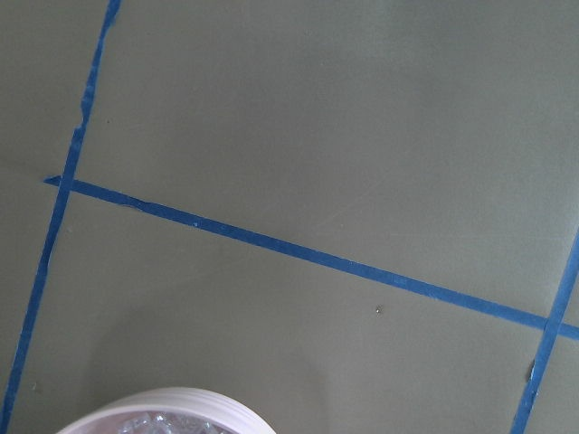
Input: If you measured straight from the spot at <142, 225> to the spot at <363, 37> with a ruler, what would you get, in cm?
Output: Roughly 22.8 centimeters.
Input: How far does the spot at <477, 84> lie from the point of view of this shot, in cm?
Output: Roughly 31.6 centimeters.
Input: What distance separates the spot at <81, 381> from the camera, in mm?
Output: Roughly 346 millimeters.
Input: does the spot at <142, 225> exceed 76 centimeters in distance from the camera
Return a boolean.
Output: False
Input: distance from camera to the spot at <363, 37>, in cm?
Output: Roughly 32.1 centimeters.
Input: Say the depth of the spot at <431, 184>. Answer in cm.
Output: Roughly 32.1 centimeters.
